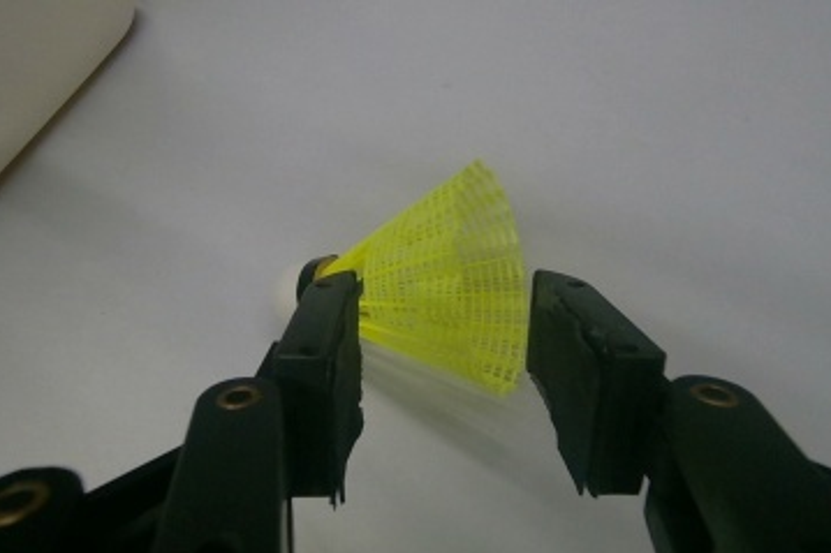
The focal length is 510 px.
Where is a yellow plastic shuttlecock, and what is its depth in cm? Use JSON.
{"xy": [438, 260], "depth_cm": 13.2}
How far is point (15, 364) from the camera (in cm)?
20.0
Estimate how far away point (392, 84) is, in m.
0.221
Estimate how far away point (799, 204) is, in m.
0.167
